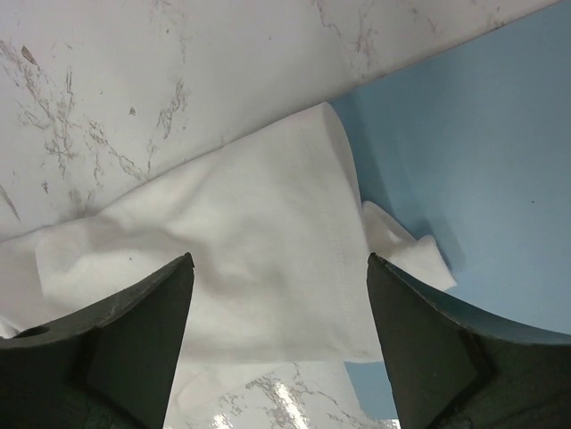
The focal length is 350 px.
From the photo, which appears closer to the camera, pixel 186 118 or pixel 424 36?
pixel 424 36

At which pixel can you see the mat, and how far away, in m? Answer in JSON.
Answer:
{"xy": [482, 134], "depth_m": 0.171}

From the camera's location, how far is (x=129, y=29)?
0.22 m

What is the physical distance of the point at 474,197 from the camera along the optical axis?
18.1 centimetres

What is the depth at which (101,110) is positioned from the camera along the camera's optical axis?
0.24 meters

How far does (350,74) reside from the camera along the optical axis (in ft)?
0.60

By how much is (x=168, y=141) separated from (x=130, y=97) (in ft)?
0.13

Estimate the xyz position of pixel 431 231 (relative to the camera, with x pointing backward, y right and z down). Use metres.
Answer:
(-0.194, 0.082, 0.009)

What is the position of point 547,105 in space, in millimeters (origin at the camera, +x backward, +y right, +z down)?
(-159, 121, -51)

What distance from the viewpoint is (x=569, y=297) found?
181 millimetres

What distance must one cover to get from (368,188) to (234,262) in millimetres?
93

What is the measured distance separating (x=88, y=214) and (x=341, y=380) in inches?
9.24

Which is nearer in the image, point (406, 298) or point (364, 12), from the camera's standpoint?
point (406, 298)

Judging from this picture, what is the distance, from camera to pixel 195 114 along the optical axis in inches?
8.72

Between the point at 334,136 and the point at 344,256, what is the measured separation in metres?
0.06

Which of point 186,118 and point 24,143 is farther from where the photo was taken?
point 24,143

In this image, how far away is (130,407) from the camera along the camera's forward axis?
88 mm

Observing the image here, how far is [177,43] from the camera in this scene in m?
0.21
